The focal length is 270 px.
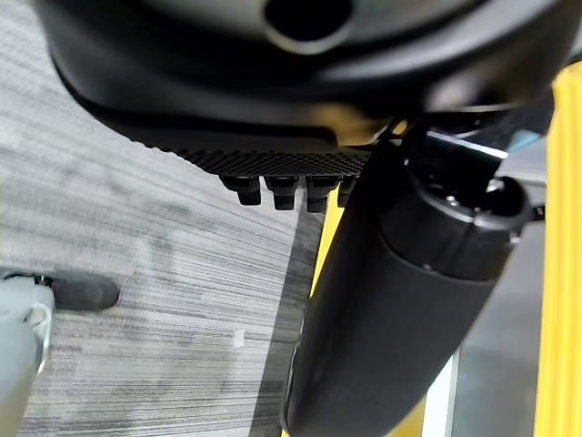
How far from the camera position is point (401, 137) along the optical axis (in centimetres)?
6.0

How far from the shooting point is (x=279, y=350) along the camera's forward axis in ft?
2.49

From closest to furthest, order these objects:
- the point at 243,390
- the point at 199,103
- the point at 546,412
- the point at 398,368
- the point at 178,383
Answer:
the point at 199,103
the point at 398,368
the point at 546,412
the point at 178,383
the point at 243,390

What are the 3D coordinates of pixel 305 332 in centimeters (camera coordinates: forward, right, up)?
(8.9, 0.0, -3.2)

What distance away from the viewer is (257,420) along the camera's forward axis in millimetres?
715

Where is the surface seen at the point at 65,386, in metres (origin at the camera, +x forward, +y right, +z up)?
(0.486, -0.430, -0.274)

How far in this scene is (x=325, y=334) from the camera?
0.259 ft

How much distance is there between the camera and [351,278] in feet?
0.23

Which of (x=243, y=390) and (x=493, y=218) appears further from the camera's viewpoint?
(x=243, y=390)

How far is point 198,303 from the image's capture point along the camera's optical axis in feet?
2.05

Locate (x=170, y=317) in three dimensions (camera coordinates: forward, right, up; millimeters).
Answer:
(591, -290, -183)

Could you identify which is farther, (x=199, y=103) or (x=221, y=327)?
(x=221, y=327)

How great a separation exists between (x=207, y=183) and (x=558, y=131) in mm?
626

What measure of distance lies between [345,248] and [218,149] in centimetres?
4.2

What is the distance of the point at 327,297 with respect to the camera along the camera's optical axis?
0.255 ft

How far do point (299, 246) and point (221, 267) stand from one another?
0.24 metres

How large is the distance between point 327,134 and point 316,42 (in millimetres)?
20

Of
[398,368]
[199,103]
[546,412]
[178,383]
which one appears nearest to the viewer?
[199,103]

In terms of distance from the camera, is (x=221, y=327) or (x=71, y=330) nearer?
(x=71, y=330)

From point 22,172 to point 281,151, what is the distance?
615 millimetres

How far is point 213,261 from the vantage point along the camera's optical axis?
647mm

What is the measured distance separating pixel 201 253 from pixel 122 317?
0.19m

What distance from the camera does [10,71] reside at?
0.45 m
